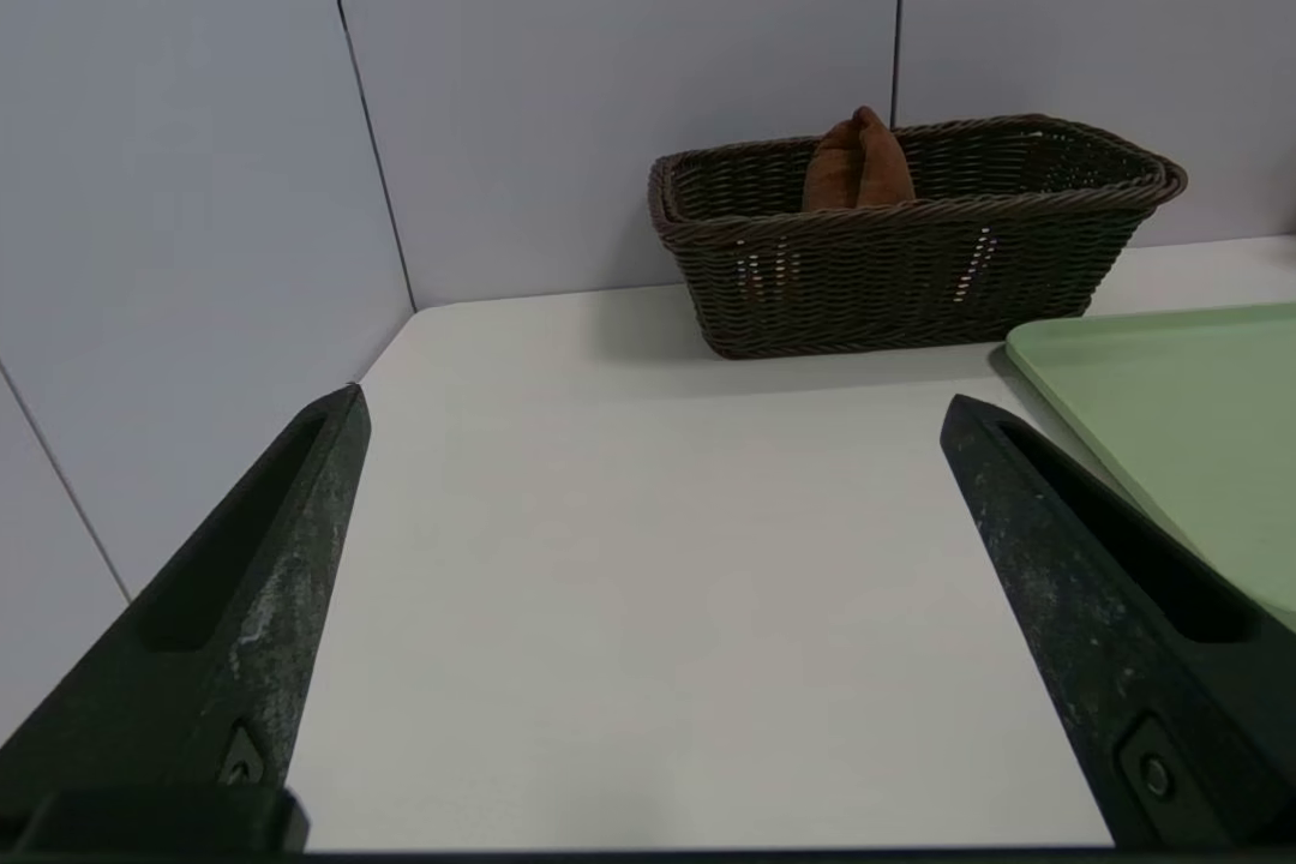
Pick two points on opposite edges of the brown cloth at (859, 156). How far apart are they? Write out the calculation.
Real size: about 6.1 cm
Edge pixels: (811, 160), (902, 153)
Apparent size = sqrt((902 - 811)^2 + (160 - 153)^2) = 91 px
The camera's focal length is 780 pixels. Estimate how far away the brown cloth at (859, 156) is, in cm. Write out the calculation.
Depth = focal length * real size / apparent size = 780 * 6.1 / 91 = 52.3 cm
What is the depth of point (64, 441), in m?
0.304
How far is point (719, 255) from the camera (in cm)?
45.0
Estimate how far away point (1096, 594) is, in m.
0.085
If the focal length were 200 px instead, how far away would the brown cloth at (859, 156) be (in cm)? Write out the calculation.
Depth = focal length * real size / apparent size = 200 * 6.1 / 91 = 13.4 cm
